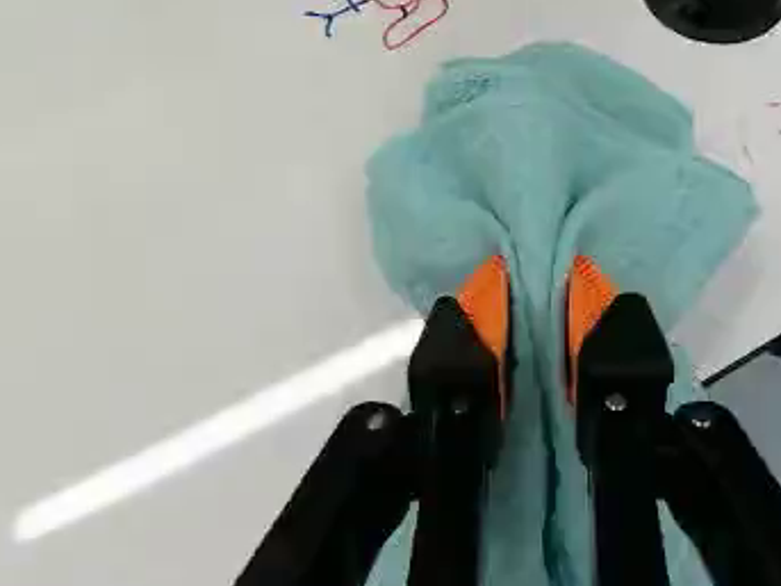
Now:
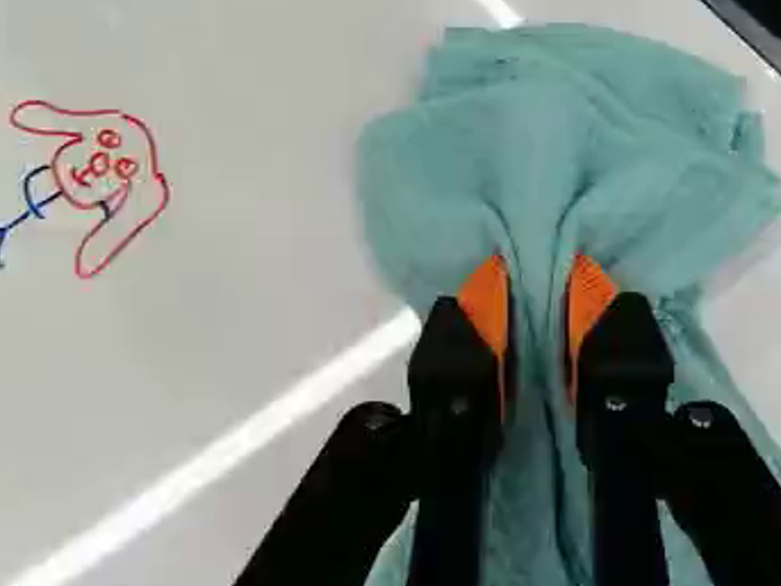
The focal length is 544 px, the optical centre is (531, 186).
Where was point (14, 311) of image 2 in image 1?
[340, 63]
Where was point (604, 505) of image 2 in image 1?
on the gripper
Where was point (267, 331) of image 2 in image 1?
hidden
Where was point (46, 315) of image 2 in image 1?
[363, 68]
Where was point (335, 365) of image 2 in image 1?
hidden
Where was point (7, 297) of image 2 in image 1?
[335, 55]
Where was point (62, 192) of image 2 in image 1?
out of view
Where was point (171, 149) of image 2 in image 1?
out of view
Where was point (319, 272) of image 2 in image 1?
hidden
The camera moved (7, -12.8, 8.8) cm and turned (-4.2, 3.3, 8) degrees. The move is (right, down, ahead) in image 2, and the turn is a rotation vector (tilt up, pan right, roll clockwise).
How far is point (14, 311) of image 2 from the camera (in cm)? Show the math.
Same point in image 1: (340, 63)
Lens distortion: small
Corrected for the turn = (340, 63) rotated by (4.2, -3.3, -8) degrees = (281, 48)
Disparity in x = 281 − 14 = 267 px
Pixels from centre = 281 − 531 = -250 px
Depth = (focal length × move right − pixels from centre × move ahead) ÷ disparity = (544 × 7 − (-250) × 8.8) ÷ 267 = (3808 − (-2200)) ÷ 267 = 6008 ÷ 267 = 22.5 cm
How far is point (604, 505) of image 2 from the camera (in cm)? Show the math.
Same point in image 1: it moves with the camera, so can't triangulate
Depth ≈ 10.4 cm
